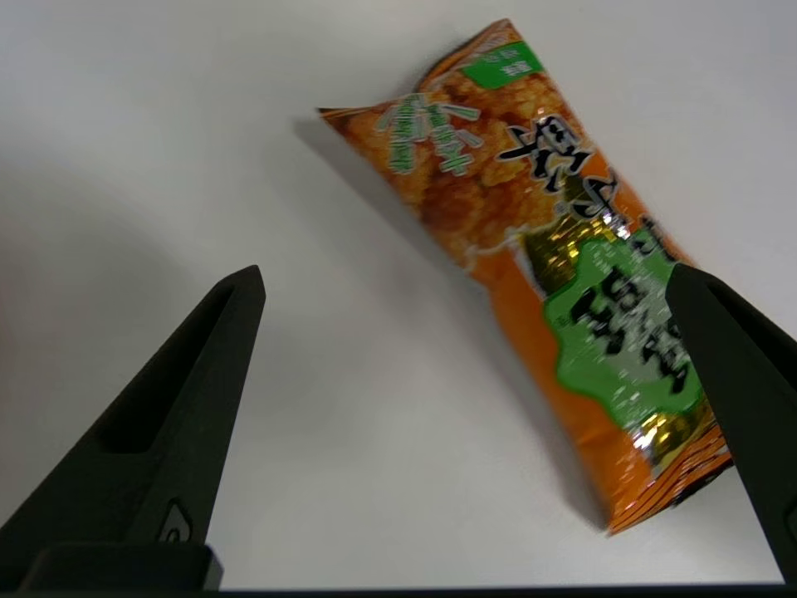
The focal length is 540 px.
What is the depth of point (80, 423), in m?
0.213
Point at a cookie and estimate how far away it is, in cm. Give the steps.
Location: (558, 248)
Opposite edges: (423, 74), (709, 481)
Size in the image = sqrt((709 - 423)**2 + (481 - 74)**2) = 497 px
Physical size ~ 20.0 cm
Depth = focal length * physical size / size in the image = 540 * 20.0 / 497 = 21.7 cm
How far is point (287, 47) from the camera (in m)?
0.259
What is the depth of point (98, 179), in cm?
23.5
